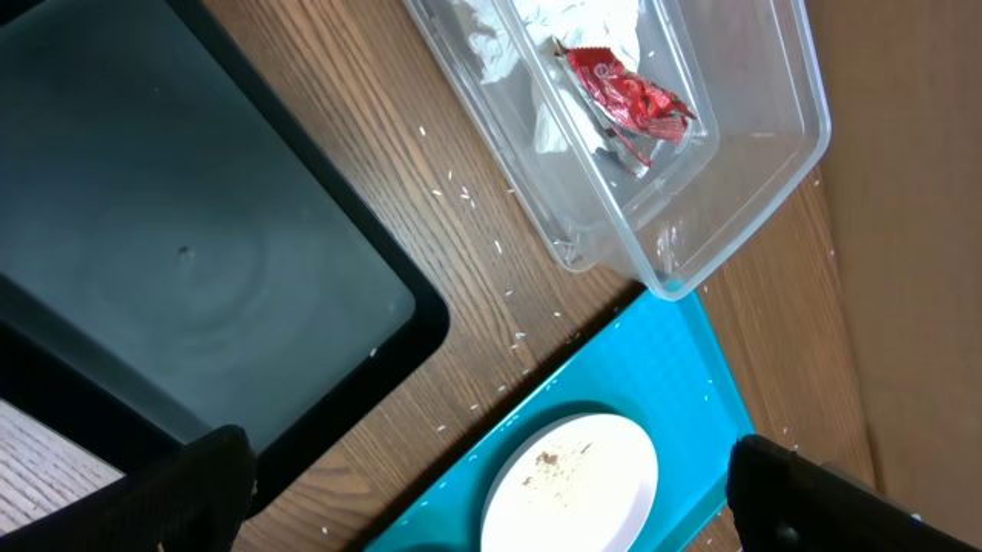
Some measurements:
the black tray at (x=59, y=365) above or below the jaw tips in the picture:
above
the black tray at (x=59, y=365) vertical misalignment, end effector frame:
8.6 cm down
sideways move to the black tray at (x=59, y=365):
23.1 cm left
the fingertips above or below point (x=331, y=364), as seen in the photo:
below
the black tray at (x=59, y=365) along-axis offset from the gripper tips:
14.4 cm
